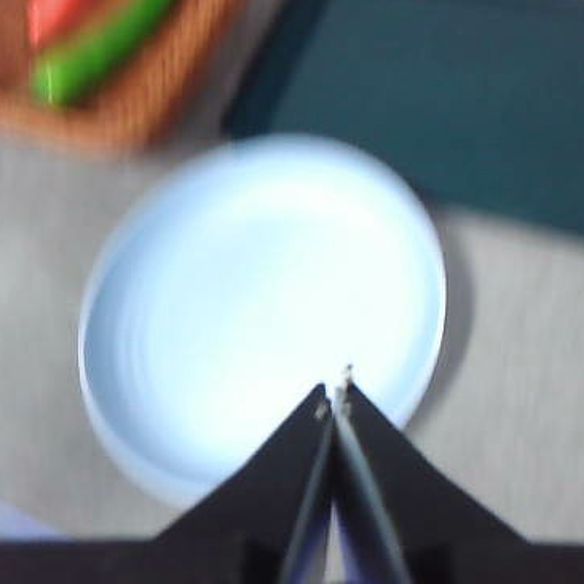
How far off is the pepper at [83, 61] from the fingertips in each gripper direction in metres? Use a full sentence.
The move that takes the tool tip to the pepper at [83, 61], in its own frame, is 0.163 meters to the left, 0.024 meters up and 0.372 meters forward.

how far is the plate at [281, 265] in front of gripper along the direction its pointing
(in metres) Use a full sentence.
To be level with the plate at [281, 265], the gripper must still advance 0.263 meters.

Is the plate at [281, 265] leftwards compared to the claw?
Yes

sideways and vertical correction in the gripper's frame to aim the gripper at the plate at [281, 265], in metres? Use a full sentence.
The gripper should go 0.030 meters to the left and 0.076 meters down.

